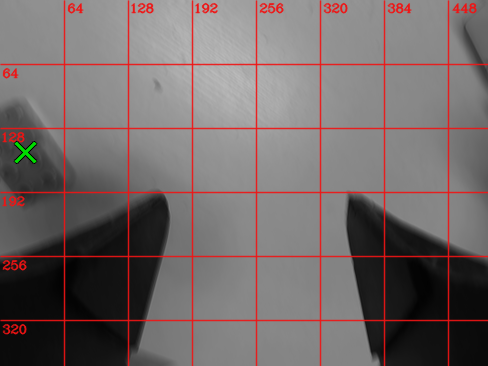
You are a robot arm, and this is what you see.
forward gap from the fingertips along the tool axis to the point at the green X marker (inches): 2.7
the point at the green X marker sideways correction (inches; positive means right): -6.0
